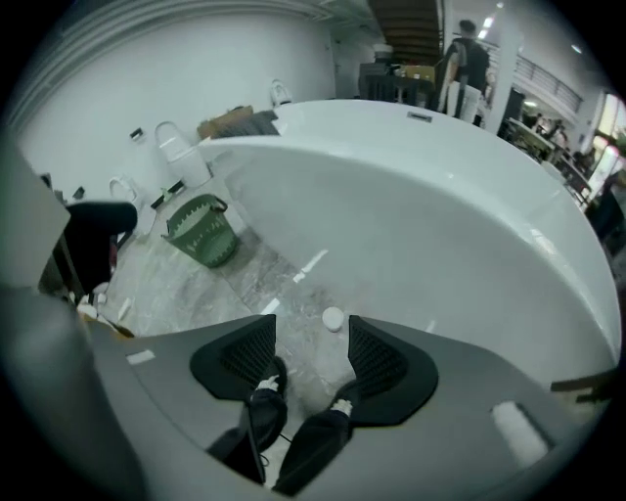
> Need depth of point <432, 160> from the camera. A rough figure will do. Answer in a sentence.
From the lens, point <432, 160> is about 46 centimeters away.
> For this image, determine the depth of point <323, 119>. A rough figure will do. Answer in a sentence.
The camera is separated from point <323, 119> by 67 centimeters.
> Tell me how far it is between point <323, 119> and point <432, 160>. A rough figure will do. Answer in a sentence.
Between point <323, 119> and point <432, 160>, the distance is 59 centimeters.
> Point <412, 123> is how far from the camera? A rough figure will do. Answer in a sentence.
In this image, the depth of point <412, 123> is roughly 44 centimeters.
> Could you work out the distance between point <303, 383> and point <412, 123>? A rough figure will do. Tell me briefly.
Straight-line distance, point <303, 383> to point <412, 123>: 109 centimeters.
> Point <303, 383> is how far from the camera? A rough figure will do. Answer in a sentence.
Point <303, 383> lies at roughly 42 centimeters from the camera.
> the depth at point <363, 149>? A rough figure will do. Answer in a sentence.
The camera depth at point <363, 149> is 12 centimeters.
